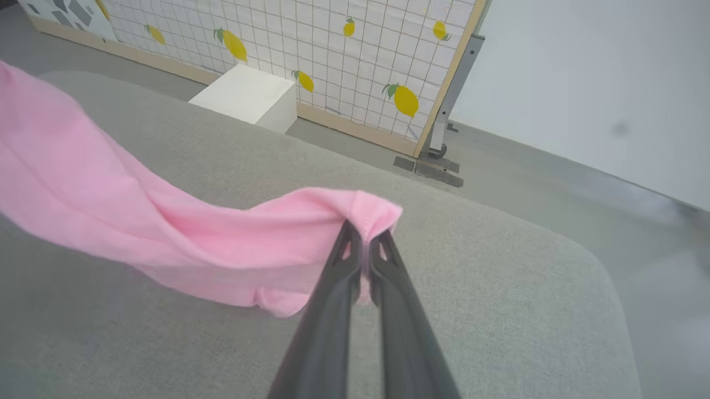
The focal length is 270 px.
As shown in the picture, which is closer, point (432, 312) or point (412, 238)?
point (432, 312)

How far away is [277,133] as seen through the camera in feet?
1.540

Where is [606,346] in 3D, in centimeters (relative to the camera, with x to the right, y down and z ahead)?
(30.9, 18.4, 32.6)

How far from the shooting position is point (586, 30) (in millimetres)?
660

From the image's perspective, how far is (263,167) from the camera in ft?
1.321

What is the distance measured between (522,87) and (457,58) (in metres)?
0.270

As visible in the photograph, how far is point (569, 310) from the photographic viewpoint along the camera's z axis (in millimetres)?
341

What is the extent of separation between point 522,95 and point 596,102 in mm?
200

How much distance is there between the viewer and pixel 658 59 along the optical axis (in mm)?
647

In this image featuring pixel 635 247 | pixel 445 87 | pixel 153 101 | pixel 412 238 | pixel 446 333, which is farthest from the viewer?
pixel 635 247

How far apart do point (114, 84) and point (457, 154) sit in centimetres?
101.1

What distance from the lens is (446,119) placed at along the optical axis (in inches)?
37.31

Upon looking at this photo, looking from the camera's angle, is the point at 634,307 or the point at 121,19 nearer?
the point at 634,307

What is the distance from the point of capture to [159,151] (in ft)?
1.285

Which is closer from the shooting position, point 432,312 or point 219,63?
point 432,312

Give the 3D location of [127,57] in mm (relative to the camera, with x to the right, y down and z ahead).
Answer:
(-959, -587, 1108)

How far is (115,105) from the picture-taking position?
446 mm

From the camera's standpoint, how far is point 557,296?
350 millimetres

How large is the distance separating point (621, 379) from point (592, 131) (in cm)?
80.4

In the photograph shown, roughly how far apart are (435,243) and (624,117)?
2.777ft

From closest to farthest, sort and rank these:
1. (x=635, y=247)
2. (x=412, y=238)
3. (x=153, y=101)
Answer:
(x=412, y=238), (x=153, y=101), (x=635, y=247)

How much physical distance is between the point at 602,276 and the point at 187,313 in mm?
548

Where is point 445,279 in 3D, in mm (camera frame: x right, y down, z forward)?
(109, 101, 335)
